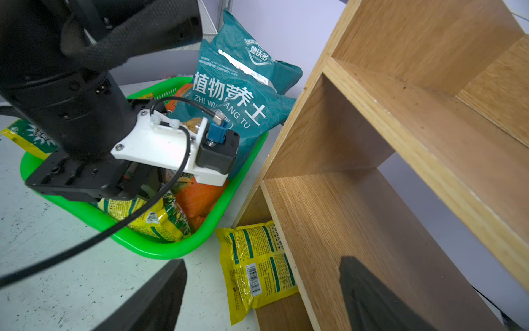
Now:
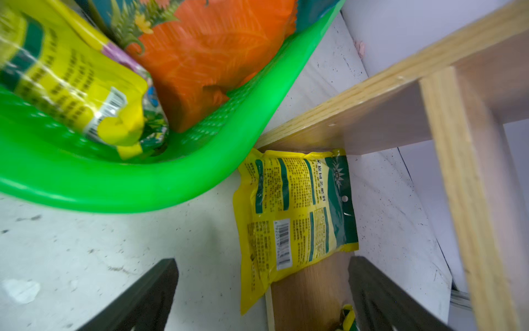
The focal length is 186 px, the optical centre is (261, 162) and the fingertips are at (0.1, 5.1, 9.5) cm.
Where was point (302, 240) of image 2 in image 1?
[267, 275]
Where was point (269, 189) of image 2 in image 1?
[240, 247]
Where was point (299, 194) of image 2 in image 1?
[259, 247]
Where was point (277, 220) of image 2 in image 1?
[247, 265]
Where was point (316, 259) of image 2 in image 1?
[286, 290]
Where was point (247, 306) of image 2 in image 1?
[236, 321]
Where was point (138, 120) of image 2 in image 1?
[173, 227]
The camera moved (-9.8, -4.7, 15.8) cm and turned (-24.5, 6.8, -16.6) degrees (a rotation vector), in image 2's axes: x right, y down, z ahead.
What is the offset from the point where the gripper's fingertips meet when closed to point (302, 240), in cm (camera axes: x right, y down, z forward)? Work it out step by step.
Match in image 1: (267, 275)
Lens distortion: small
Without the rotation = (267, 275) rotated by (24.5, -6.8, 16.6) degrees = (228, 180)
Shift in x = 228 - 302 = -74 px
Pixels from centre = 228 - 261 = -33 px
Depth = (focal length · move right - pixels from centre · move ahead) / shift = (186 · (-9.8) - (-33) · 15.8) / (-74) = (-1822.8 - (-521.4)) / (-74) = -1301.4 / (-74) = 17.6 cm
Right of the camera ≈ 3.9 cm
Down from the camera ≈ 7.0 cm
Offset = (right, down, depth) - fingertips = (3.9, 7.0, 17.6) - (0.1, 5.1, 9.5) = (3.8, 1.9, 8.1) cm
If I closed now, would that point be between the fingertips? no
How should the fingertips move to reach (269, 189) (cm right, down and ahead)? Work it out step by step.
Match in image 1: (240, 247)
Lens distortion: small
Without the rotation = (240, 247) rotated by (24.5, -6.8, 16.6) degrees = (209, 152)
Shift in x = 209 - 269 = -60 px
Pixels from centre = 209 - 261 = -52 px
Depth = (focal length · move right - pixels from centre · move ahead) / shift = (186 · (-9.8) - (-52) · 15.8) / (-60) = (-1822.8 - (-821.6)) / (-60) = -1001.2 / (-60) = 16.7 cm
Right of the camera ≈ 0.8 cm
Down from the camera ≈ 2.2 cm
Offset = (right, down, depth) - fingertips = (0.8, 2.2, 16.7) - (0.1, 5.1, 9.5) = (0.7, -2.9, 7.2) cm
If I closed now, would that point be between the fingertips? no
